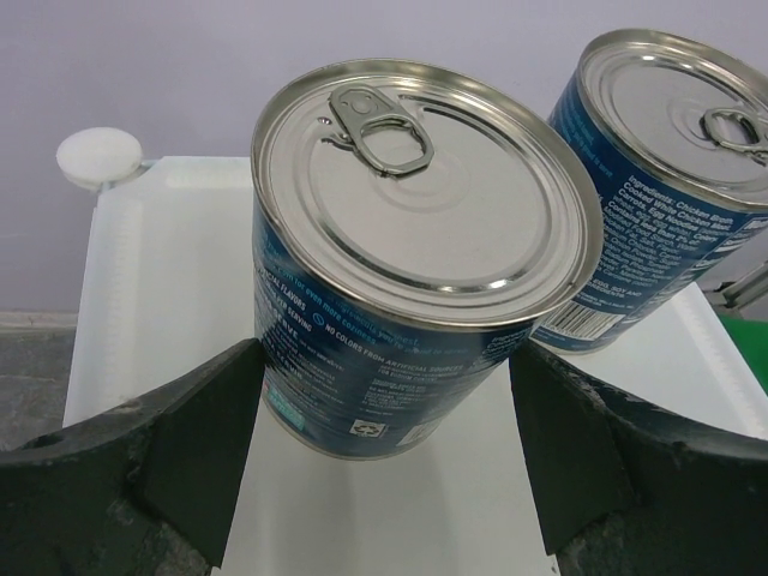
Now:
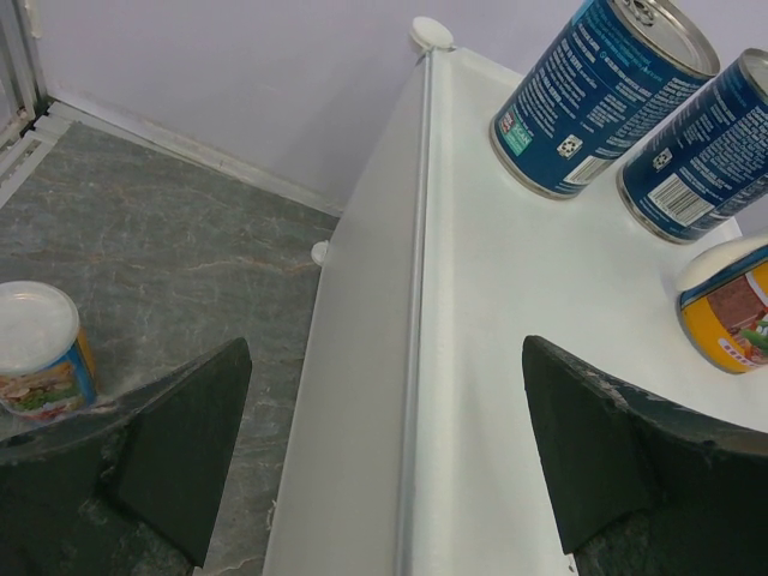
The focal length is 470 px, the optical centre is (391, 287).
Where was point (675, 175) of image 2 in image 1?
hidden
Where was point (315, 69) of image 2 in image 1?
[51, 198]
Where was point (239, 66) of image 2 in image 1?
out of view
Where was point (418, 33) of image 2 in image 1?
[70, 173]
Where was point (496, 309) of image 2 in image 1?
out of view
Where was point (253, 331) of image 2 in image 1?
hidden
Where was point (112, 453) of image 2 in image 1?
on the gripper
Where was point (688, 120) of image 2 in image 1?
hidden
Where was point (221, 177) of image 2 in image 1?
[35, 340]
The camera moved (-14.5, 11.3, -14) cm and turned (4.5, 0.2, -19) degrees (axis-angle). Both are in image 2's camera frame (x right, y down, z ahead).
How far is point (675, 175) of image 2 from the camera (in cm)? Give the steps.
Same point in image 1: hidden, so can't triangulate
Depth ≈ 32.9 cm
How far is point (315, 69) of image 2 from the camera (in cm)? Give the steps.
Same point in image 1: (51, 198)
Lens distortion: small
With the camera's turn undone = (51, 198) rotated by (-4.5, -0.2, 19) degrees = (96, 131)
Parallax in x = 96 - 315 = -219 px
Pixels from centre = 96 - 391 = -295 px
Depth = (focal length × move right - pixels from centre × move ahead) / parallax = (470 × (-14.5) - (-295) × (-14)) / (-219) = (-6815 - 4130) / (-219) = -10945 / (-219) = 50.0 cm
